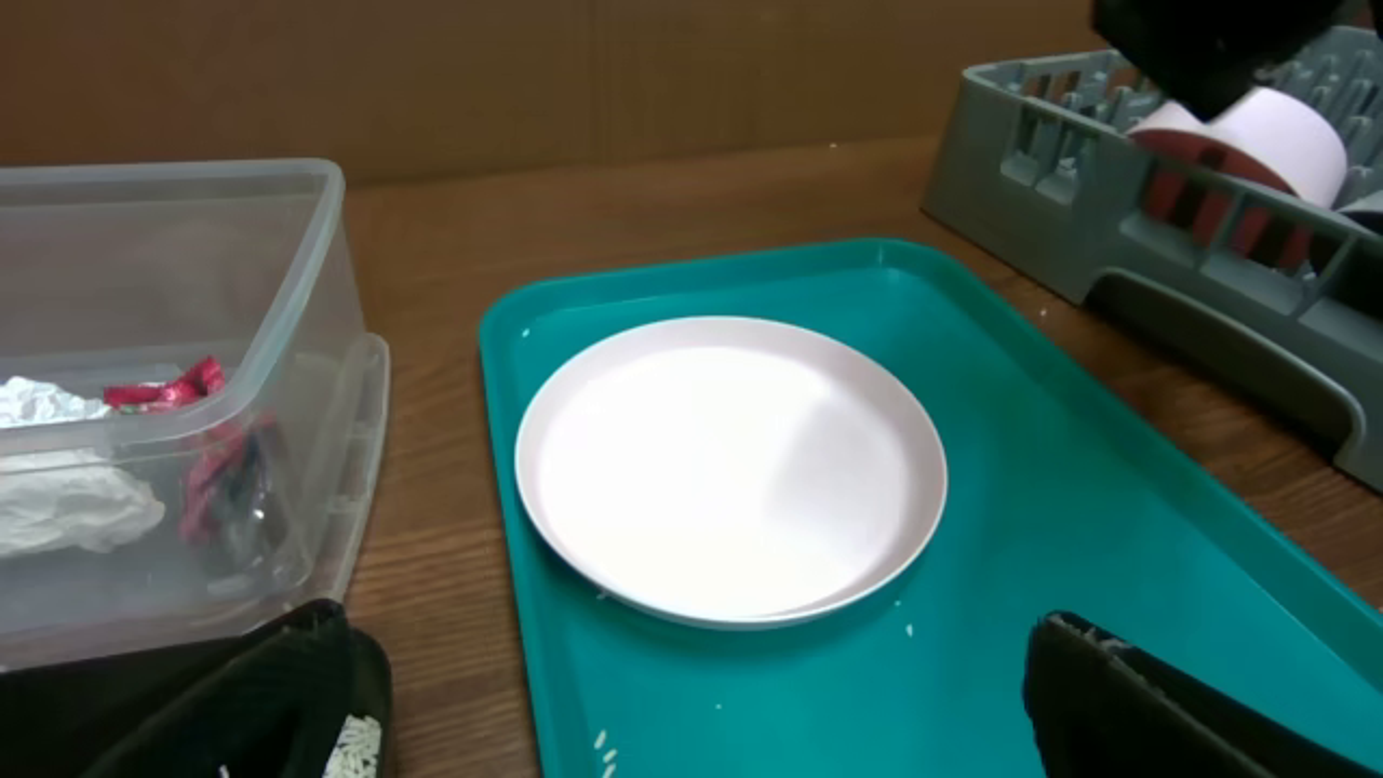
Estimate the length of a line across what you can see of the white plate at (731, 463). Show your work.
Physical size: about 18.2 cm
Edge pixels: (517, 473), (945, 473)
Apparent size = 945 - 517 = 428 px
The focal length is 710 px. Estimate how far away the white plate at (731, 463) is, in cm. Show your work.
Distance = focal length * physical size / apparent size = 710 * 18.2 / 428 = 30.2 cm
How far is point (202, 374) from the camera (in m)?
0.319
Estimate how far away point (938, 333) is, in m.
0.413
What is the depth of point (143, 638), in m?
0.228
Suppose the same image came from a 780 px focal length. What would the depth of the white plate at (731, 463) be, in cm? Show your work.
Distance = focal length * physical size / apparent size = 780 * 18.2 / 428 = 33.2 cm
